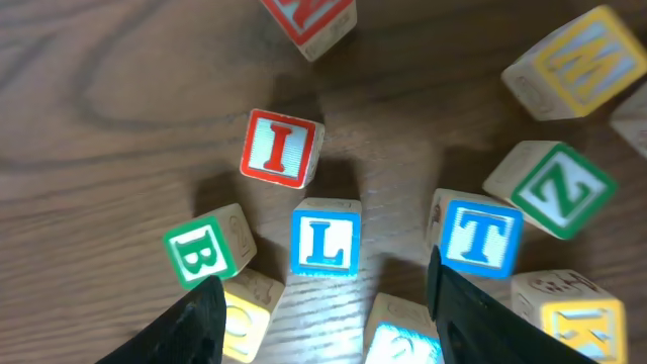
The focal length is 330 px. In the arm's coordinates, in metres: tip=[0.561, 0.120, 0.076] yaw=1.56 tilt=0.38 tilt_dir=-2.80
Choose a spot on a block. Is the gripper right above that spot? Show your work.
Block: pixel (284, 140)
Going straight down, the gripper lands at: (336, 252)
Gap right in the picture ≈ -0.023 m
Gap up in the picture ≈ 0.049 m
Picture right, in the arm's axes = (cos(yaw), sin(yaw)) = (cos(1.56), sin(1.56)) = (0.011, 1.000)
Picture up, in the arm's axes = (-sin(yaw), cos(yaw)) = (-1.000, 0.011)
Move = gap right × picture right + gap up × picture up = -0.023 × (0.011, 1.000) + 0.049 × (-1.000, 0.011) = (-0.049, -0.022) m
Goal = tip + move = (0.561, 0.120) + (-0.049, -0.022) = (0.512, 0.098) m
Distance to move = √((-0.049)² + (-0.022)²) = 0.054 m
Lined up (within 0.02 m)? 0.054 ≥ 0.02, so no
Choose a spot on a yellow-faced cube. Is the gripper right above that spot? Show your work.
Yellow-faced cube: pixel (562, 303)
Going straight down, the gripper lands at: (336, 252)
Gap right in the picture ≈ 0.093 m
Gap up in the picture ≈ -0.018 m
Picture right, in the arm's axes = (cos(yaw), sin(yaw)) = (cos(1.56), sin(1.56)) = (0.011, 1.000)
Picture up, in the arm's axes = (-sin(yaw), cos(yaw)) = (-1.000, 0.011)
Move = gap right × picture right + gap up × picture up = 0.093 × (0.011, 1.000) + (-0.018) × (-1.000, 0.011) = (0.019, 0.093) m
Goal = tip + move = (0.561, 0.120) + (0.019, 0.093) = (0.580, 0.213) m
Distance to move = √(0.019² + 0.093²) = 0.095 m
Lined up (within 0.02 m)? 0.095 ≥ 0.02, so no
